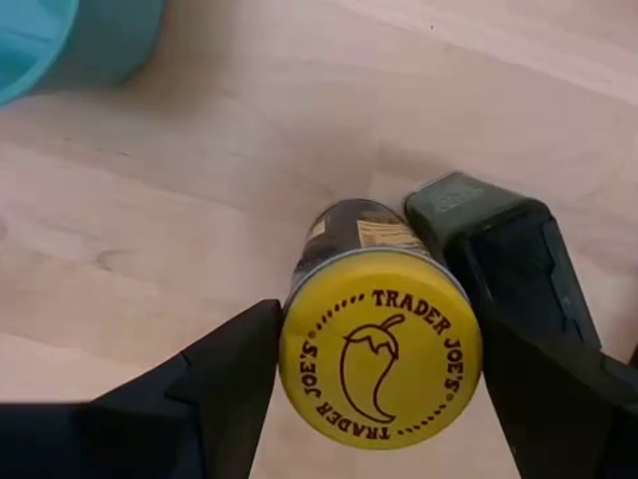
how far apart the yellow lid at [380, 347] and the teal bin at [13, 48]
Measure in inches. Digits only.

8

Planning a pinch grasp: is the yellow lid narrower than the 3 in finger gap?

yep

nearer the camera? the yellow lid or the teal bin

yellow lid

